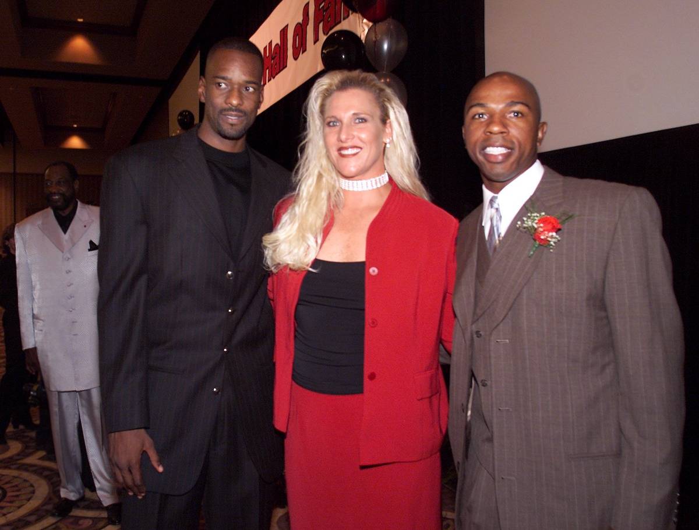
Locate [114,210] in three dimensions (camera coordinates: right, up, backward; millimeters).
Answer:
(-709, 165, -1743)

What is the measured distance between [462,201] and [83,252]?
7.45 ft

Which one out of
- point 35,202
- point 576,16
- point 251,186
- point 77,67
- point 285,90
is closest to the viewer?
point 251,186

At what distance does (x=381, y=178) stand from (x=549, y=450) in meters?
0.99

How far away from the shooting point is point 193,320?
1792 millimetres

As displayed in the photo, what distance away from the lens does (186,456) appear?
1787 millimetres

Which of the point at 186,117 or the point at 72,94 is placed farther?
the point at 72,94

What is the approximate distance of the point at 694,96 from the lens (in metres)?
2.16

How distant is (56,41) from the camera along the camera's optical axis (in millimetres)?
9961

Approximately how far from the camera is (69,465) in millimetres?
3391

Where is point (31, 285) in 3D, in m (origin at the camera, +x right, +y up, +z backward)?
(-1.88, -0.12, -3.41)

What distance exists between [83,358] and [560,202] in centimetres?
290

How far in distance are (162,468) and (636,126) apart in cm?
225

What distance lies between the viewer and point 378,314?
1.71 metres

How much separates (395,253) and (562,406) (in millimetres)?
649

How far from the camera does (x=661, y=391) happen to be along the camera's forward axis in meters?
1.30

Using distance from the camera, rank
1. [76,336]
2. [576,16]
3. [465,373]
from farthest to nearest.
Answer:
[76,336], [576,16], [465,373]

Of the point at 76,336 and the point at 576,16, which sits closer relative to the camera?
the point at 576,16

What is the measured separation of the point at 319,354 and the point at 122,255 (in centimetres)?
66

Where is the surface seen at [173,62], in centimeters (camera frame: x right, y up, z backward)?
(-325, 374, -1070)

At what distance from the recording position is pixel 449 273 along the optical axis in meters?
1.81

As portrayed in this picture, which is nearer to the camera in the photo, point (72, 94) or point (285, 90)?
point (285, 90)

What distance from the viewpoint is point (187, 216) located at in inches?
70.9
